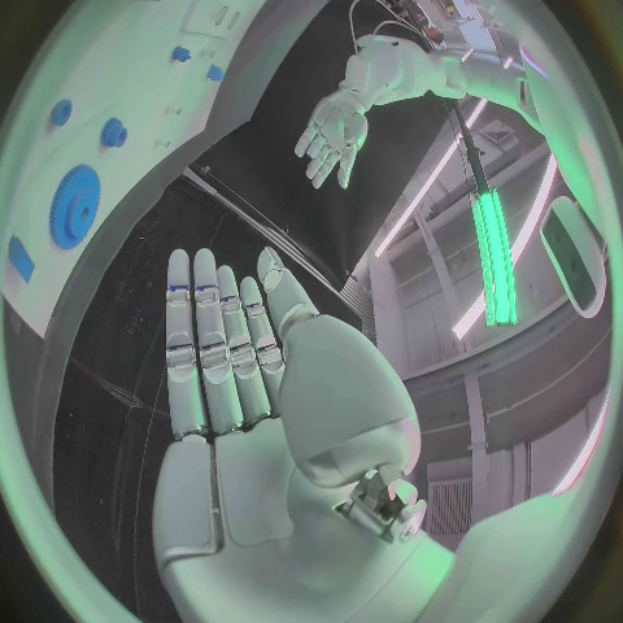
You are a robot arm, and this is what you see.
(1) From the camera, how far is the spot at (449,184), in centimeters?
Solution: 215.2 centimeters
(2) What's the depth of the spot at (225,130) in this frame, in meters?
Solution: 0.382 meters
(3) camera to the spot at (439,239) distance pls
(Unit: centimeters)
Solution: 238.0 centimeters
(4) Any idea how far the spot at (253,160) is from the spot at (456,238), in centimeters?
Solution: 313.9 centimeters
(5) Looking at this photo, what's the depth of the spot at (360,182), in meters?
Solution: 1.064 meters
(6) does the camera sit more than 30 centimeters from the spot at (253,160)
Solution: yes
